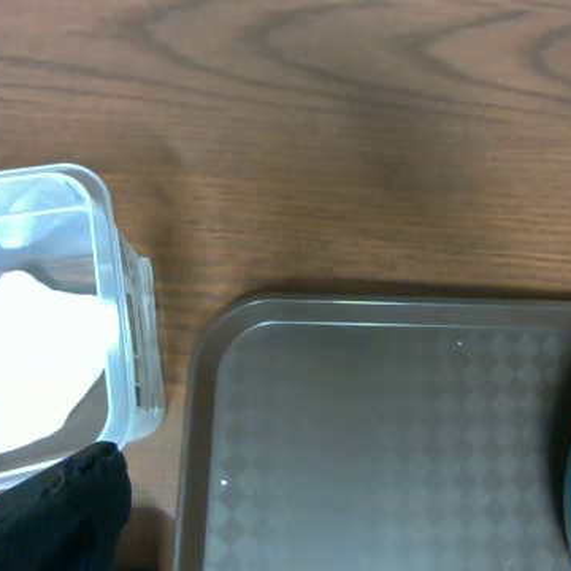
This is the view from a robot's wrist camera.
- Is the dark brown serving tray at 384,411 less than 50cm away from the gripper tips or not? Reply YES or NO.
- YES
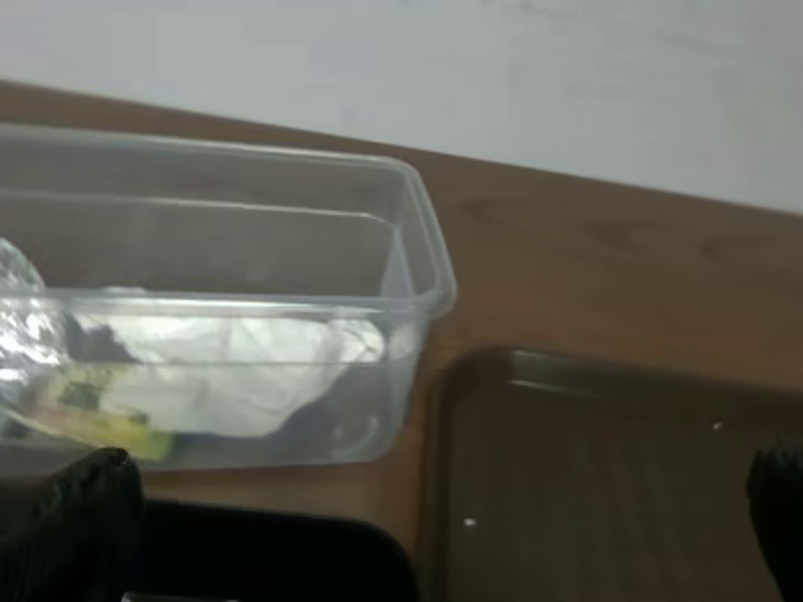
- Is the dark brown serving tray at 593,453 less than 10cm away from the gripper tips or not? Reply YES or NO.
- NO
